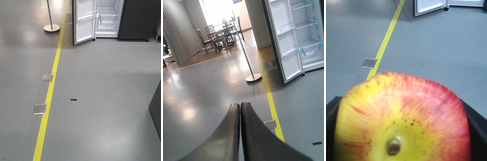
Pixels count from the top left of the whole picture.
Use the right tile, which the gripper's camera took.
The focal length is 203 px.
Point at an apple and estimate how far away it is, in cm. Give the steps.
Location: (403, 109)
Edges: (336, 119), (467, 119)
Span in pixels = 467 - 336 = 131 px
True span: about 5.9 cm
Depth = focal length * true span / span in pixels = 203 * 5.9 / 131 = 9.1 cm
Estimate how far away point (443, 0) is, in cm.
207.9
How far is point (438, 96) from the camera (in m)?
0.095
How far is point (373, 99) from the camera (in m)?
0.092
